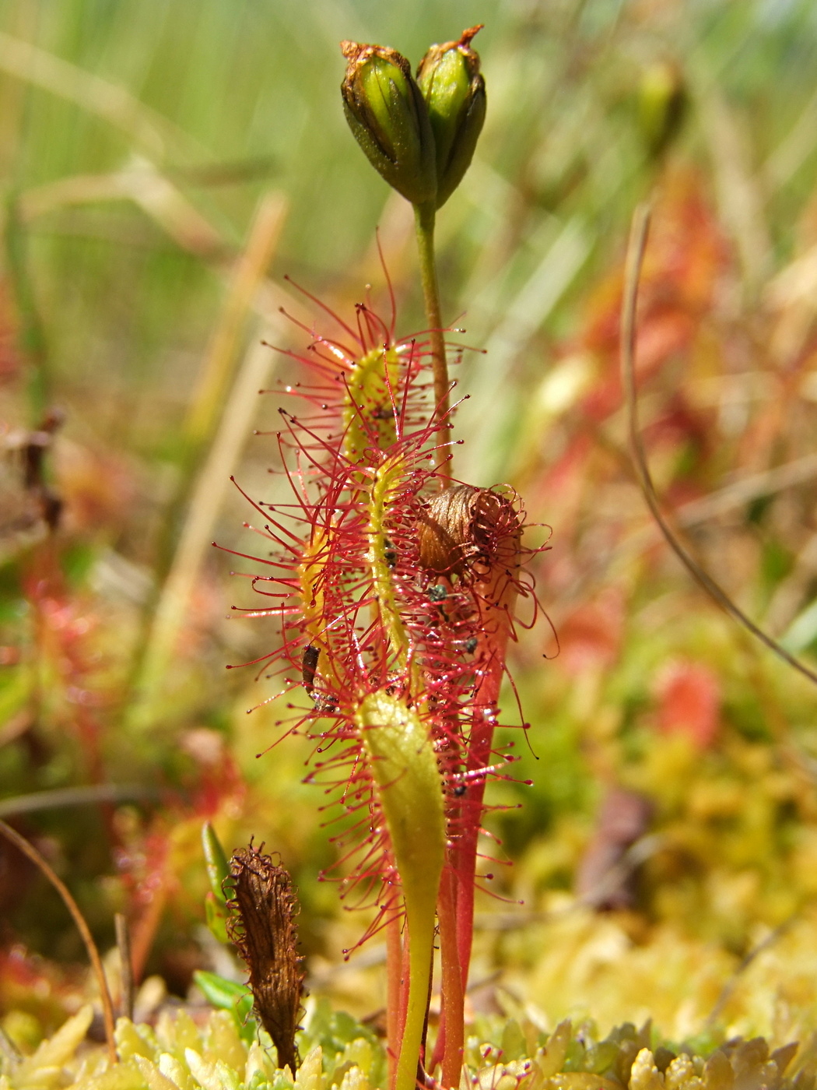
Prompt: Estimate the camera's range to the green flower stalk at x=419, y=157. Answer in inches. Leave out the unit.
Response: 2.3

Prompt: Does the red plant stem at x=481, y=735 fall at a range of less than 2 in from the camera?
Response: No.

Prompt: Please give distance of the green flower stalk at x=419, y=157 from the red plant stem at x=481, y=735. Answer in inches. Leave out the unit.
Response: 1.0

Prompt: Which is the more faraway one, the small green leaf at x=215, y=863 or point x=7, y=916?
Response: point x=7, y=916

